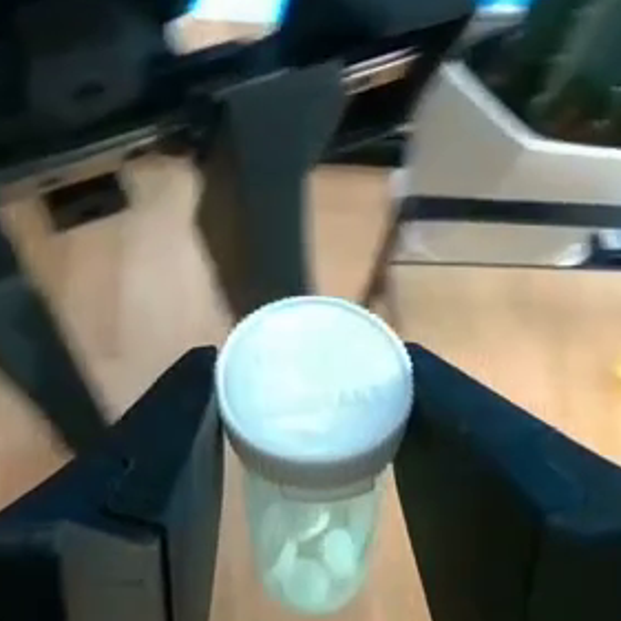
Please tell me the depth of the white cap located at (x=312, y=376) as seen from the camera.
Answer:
That's 9 centimetres.
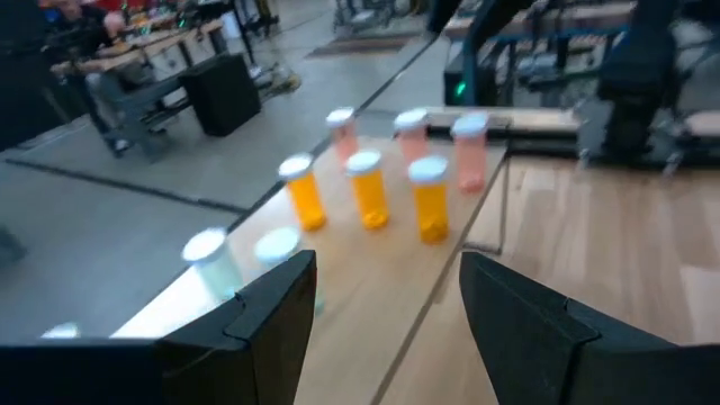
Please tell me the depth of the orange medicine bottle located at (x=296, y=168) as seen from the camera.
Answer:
That's 29 centimetres.
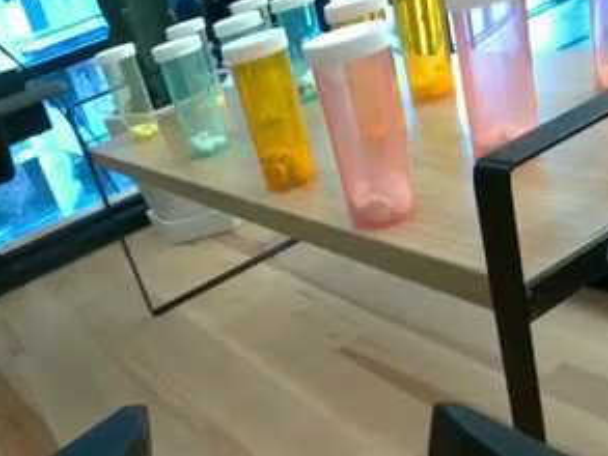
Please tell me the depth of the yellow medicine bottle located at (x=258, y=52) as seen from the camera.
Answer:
That's 26 centimetres.
